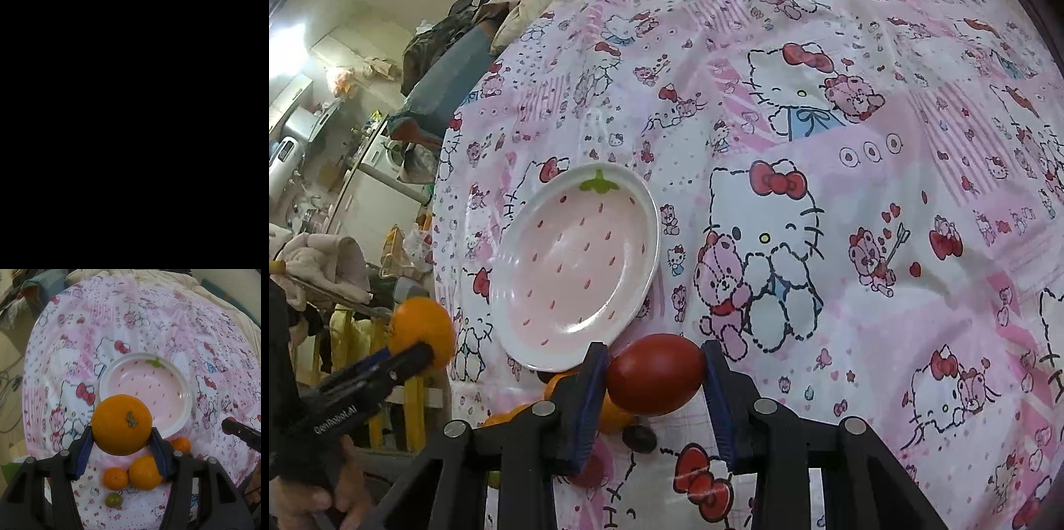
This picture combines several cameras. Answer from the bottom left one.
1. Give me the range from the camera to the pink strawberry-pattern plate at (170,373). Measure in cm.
The depth is 29.0 cm.
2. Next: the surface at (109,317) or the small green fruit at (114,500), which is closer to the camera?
The small green fruit at (114,500) is closer.
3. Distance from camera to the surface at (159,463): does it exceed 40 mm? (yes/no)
Yes
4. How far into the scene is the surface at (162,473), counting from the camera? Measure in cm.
Estimated at 7.0 cm.
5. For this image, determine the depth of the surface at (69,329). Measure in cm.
Approximately 27.9 cm.
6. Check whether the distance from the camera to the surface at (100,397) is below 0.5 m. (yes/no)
Yes
